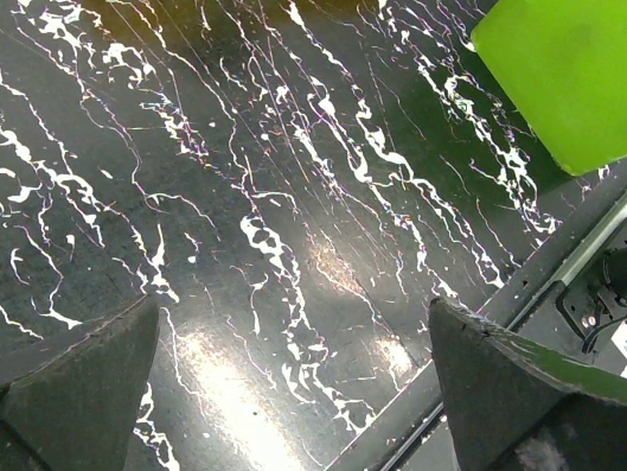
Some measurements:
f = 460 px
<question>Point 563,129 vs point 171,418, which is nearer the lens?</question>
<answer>point 171,418</answer>
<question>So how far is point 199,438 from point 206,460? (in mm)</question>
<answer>about 17 millimetres</answer>
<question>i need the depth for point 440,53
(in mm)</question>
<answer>about 559 millimetres</answer>
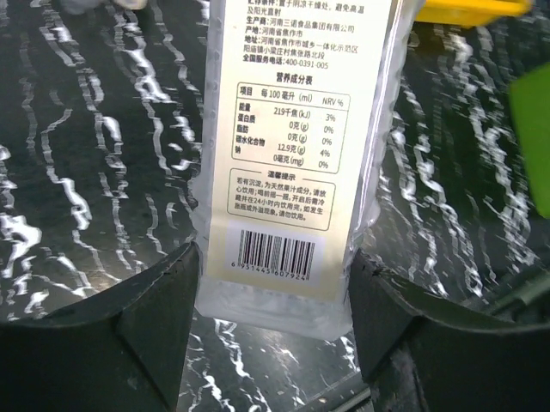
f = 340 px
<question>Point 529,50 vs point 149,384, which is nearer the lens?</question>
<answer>point 149,384</answer>
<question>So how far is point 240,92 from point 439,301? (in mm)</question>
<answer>about 88 millimetres</answer>
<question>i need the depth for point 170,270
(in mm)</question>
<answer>about 109 millimetres</answer>
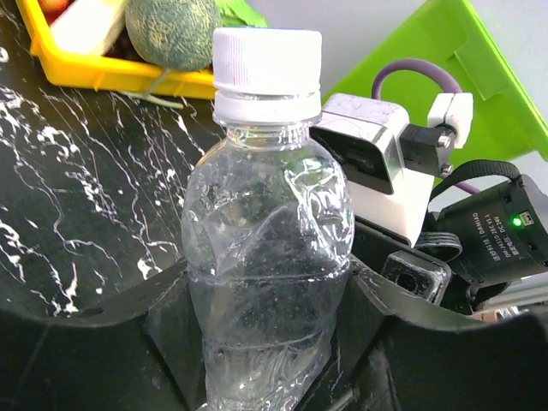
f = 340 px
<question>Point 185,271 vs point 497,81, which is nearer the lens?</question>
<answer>point 185,271</answer>
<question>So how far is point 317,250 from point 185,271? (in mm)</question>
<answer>about 44 millimetres</answer>
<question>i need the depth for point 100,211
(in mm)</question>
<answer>about 391 millimetres</answer>
